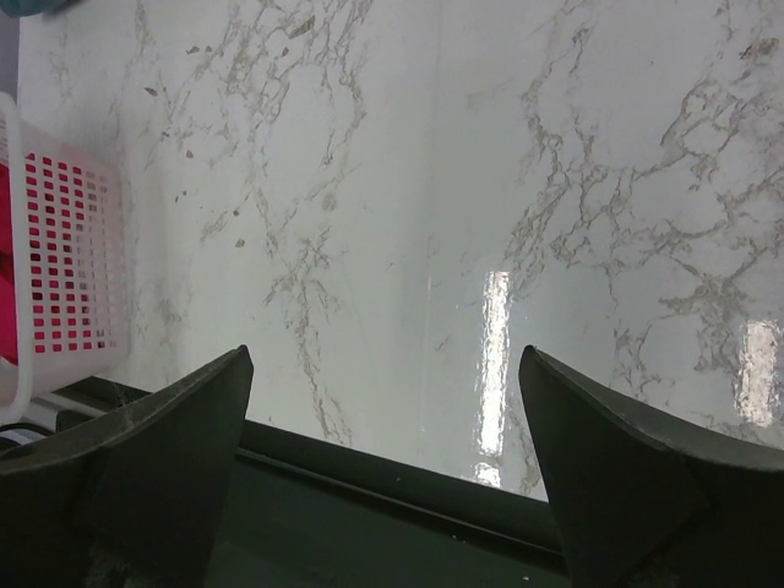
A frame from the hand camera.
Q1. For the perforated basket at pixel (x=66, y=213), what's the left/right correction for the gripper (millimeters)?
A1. 276 millimetres to the left, approximately.

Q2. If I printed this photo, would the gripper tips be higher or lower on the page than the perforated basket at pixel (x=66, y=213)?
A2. In the photo, the gripper tips appear lower than the perforated basket at pixel (x=66, y=213).

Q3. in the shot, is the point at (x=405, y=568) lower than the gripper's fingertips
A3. Yes.

